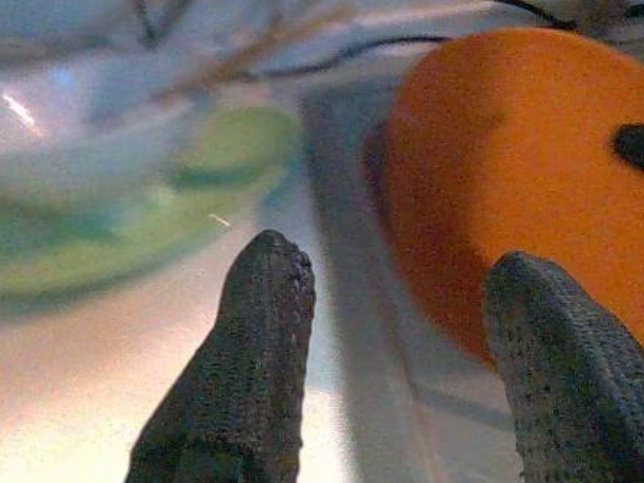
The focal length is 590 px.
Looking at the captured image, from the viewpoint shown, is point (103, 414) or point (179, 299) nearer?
point (103, 414)

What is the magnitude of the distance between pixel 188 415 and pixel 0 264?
274mm

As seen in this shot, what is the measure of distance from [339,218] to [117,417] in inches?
5.81

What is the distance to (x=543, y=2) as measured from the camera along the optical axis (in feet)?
1.719

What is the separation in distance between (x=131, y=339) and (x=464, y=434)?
0.478ft

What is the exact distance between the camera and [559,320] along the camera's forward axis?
7.6 cm

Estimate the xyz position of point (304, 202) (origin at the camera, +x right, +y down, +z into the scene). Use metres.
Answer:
(-0.010, -0.021, 0.334)

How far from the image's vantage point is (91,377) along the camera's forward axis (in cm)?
23.8

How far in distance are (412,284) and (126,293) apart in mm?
136

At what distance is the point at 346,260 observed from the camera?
27.7cm

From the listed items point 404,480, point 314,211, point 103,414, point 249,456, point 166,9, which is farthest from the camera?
point 166,9

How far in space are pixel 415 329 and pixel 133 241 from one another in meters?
0.160

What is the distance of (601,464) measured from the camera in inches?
2.38

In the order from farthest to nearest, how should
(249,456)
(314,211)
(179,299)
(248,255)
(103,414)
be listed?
(314,211)
(179,299)
(103,414)
(248,255)
(249,456)

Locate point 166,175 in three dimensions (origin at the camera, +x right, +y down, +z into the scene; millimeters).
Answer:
(-85, -35, 322)

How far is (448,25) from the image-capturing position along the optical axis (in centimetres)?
52.4

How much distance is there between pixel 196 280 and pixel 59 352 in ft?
0.220

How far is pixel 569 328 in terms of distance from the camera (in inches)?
2.88

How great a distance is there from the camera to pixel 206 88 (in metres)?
0.300

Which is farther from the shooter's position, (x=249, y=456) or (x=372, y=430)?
(x=372, y=430)

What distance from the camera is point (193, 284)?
0.280m

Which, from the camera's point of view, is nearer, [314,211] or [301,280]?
[301,280]

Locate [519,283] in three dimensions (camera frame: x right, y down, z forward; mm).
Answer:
(31, 7, 89)
